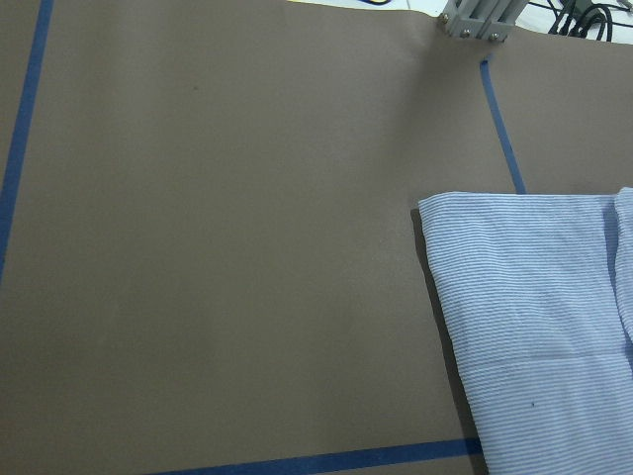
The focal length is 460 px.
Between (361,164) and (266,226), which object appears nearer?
(266,226)

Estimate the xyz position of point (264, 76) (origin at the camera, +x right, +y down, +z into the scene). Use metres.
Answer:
(-0.044, -0.136, 0.383)

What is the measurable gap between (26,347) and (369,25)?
384 mm

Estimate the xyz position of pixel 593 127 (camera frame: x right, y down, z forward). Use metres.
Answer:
(0.268, -0.110, 0.445)

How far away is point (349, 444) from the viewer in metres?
0.28

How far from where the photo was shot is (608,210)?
1.274 feet

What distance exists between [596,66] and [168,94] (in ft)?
1.43

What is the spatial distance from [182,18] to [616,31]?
25.53 inches

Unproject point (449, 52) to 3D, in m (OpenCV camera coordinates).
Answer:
(0.128, -0.181, 0.444)

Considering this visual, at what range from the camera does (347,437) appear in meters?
0.28

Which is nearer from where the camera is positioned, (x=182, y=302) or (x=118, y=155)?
(x=182, y=302)

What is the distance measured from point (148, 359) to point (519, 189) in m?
0.32

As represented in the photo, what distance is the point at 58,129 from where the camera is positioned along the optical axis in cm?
32.3

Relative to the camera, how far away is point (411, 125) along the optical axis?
39.6 centimetres

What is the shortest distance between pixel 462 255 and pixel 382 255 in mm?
60

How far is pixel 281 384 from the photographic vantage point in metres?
0.28

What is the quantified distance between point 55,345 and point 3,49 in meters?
0.23

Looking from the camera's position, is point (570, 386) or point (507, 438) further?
point (570, 386)

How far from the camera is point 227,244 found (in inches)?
12.37

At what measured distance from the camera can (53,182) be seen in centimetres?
30.6

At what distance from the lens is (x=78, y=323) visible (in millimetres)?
274

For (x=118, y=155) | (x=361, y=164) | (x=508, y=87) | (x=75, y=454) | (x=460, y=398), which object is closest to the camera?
(x=75, y=454)

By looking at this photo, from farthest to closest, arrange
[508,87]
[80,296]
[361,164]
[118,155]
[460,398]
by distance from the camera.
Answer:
[508,87] → [361,164] → [118,155] → [460,398] → [80,296]
